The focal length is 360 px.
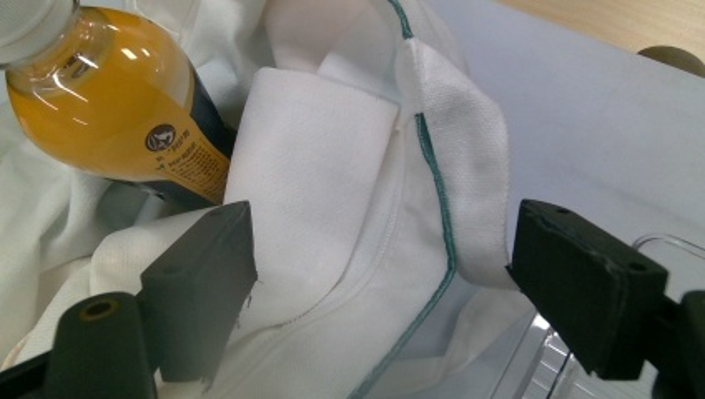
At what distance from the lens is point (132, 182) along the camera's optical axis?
14.1 centimetres

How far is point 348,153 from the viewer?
0.14m

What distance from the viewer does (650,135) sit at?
8.67 inches

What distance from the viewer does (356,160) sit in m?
0.14

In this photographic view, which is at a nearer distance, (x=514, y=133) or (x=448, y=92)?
(x=448, y=92)

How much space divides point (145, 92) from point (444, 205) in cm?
10.3

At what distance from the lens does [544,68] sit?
9.66 inches

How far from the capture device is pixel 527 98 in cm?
23.9

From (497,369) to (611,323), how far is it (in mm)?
141

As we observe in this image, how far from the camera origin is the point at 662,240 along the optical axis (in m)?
0.20

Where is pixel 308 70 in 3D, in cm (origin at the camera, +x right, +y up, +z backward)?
(-2.2, 6.6, -18.3)

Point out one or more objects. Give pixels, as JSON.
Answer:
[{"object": "green-stitched hem", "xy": [433, 167]}]

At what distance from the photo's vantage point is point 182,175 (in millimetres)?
153

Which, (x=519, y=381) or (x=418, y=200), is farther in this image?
(x=519, y=381)

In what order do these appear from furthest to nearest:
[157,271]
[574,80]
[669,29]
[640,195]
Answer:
[669,29], [574,80], [640,195], [157,271]

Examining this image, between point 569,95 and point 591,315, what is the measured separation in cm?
21.2

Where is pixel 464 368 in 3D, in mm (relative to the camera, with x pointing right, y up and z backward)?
(60, -89, -191)
